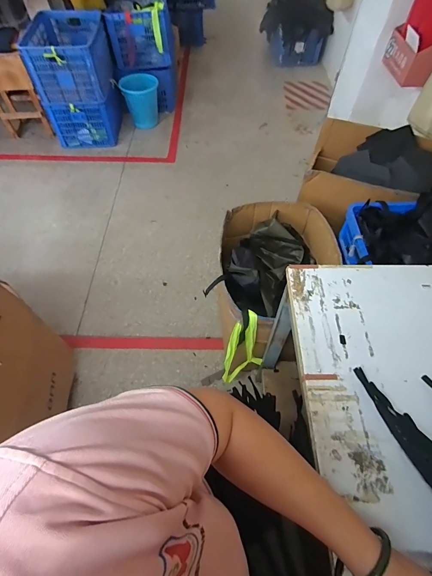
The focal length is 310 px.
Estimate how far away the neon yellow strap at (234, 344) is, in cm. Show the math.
Opposite edges: (247, 310), (235, 377)
Physical span ≈ 23.9 cm
Apparent span = √((247 − 235)² + (377 − 310)²) = 68 px
Depth = focal length × physical span / apparent span = 310 × 23.9 / 68 = 109.0 cm
